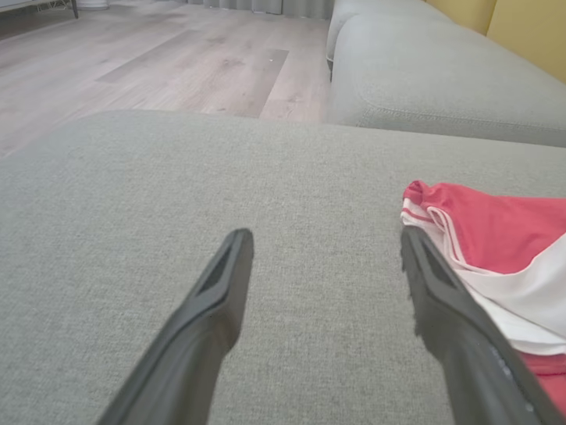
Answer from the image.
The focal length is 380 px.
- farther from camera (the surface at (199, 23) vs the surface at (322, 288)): the surface at (199, 23)
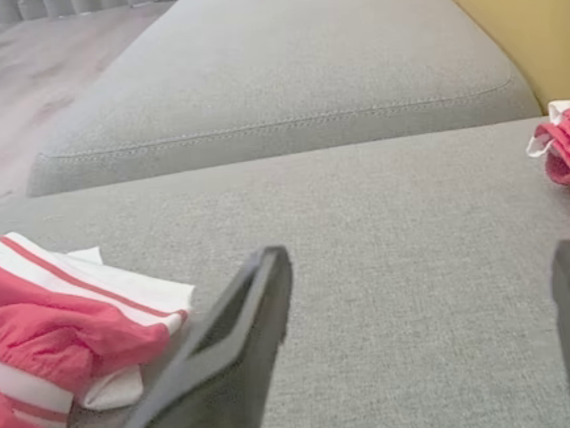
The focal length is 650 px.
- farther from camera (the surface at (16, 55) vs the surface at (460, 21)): the surface at (16, 55)
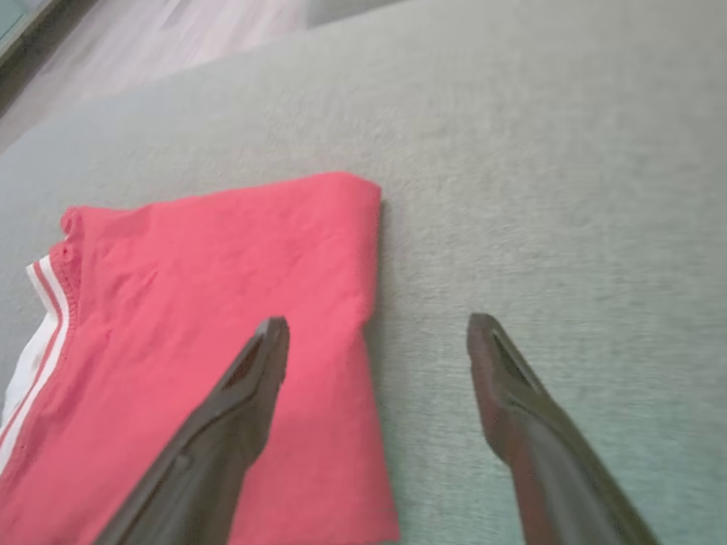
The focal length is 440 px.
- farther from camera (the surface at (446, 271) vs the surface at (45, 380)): the surface at (45, 380)
